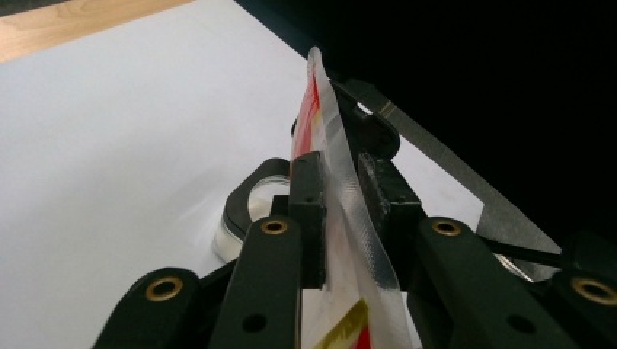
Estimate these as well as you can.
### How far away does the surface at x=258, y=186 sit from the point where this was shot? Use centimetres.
The depth is 24.4 centimetres.

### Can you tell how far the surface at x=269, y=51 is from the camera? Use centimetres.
Roughly 44.7 centimetres.

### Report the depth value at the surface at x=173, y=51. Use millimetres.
About 383 millimetres from the camera.

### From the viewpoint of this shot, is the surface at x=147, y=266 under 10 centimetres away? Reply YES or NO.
NO

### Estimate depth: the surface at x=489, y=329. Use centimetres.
Close to 4.8 centimetres.

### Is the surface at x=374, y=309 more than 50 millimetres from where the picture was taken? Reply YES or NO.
YES

